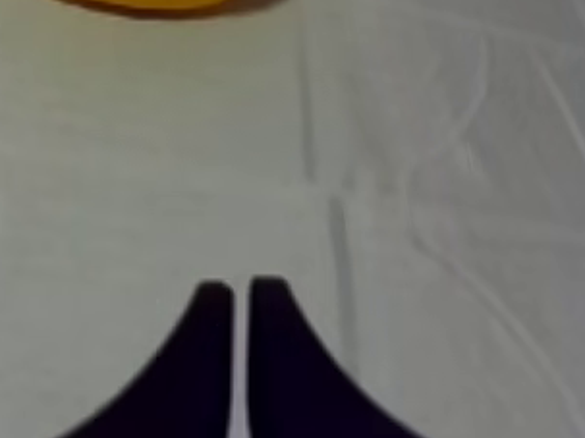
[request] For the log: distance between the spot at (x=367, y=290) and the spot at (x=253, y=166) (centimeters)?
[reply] Looks like 7.7 centimeters.
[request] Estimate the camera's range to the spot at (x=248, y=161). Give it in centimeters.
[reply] Around 34.5 centimeters.
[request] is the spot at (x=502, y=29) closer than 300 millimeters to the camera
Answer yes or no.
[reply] No.
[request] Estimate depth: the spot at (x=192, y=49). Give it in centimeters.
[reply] Depth: 38.0 centimeters.
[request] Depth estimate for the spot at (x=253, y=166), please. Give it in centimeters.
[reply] It's roughly 34.3 centimeters from the lens.
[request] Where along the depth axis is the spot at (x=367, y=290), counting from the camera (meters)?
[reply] Roughly 0.320 meters.
